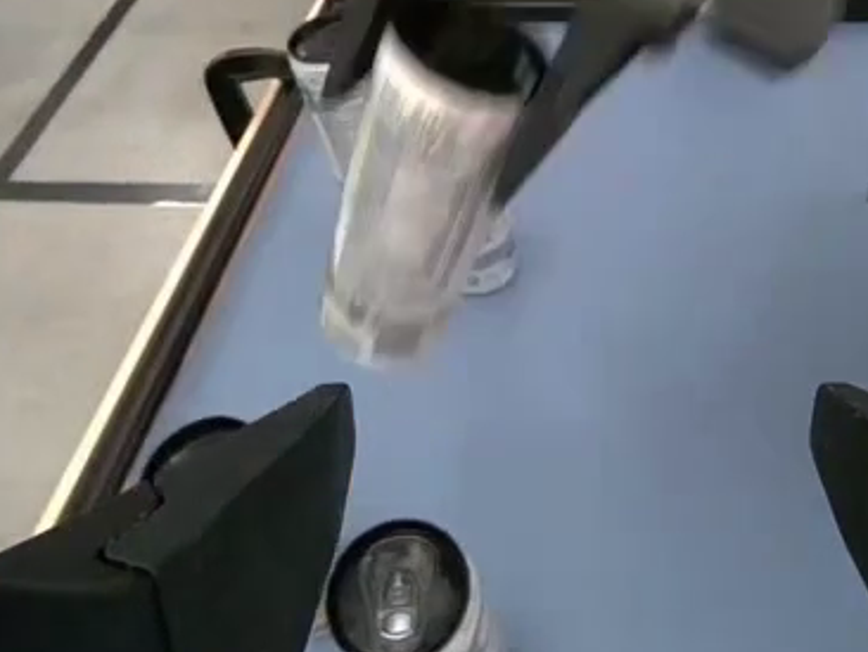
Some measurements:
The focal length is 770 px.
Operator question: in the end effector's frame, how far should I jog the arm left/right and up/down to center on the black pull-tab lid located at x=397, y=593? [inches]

left 2 inches and down 7 inches

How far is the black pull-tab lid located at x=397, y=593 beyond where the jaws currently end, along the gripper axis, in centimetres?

roughly 15 centimetres

